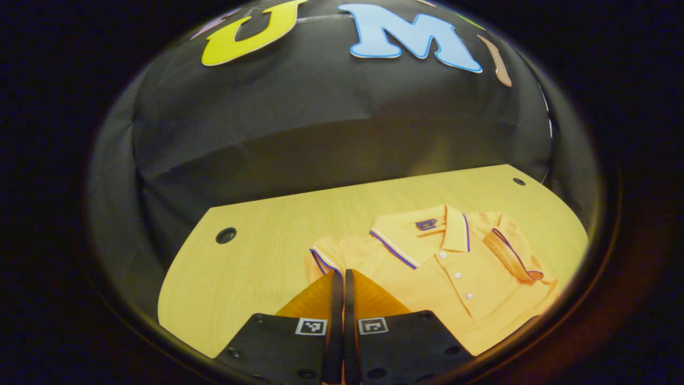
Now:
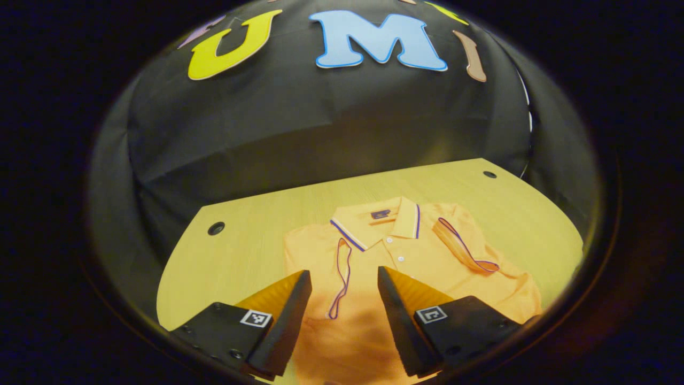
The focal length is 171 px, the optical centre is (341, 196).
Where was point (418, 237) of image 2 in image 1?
[470, 249]
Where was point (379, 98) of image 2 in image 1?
[416, 94]
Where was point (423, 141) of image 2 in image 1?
[457, 144]
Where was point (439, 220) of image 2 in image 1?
[493, 231]
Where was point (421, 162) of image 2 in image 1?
[454, 166]
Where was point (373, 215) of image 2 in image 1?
[418, 225]
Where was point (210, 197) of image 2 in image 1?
[219, 197]
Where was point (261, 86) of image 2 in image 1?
[285, 72]
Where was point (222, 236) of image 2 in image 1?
[233, 245]
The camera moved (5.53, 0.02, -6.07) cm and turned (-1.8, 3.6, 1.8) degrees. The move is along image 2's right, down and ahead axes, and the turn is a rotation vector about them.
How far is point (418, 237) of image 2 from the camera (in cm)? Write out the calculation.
Match in image 1: (470, 249)
Lens distortion: too large to triangulate
Depth ≈ 27.9 cm
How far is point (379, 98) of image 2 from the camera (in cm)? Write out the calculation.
Match in image 1: (416, 94)
Lens distortion: too large to triangulate
Depth ≈ 38.8 cm
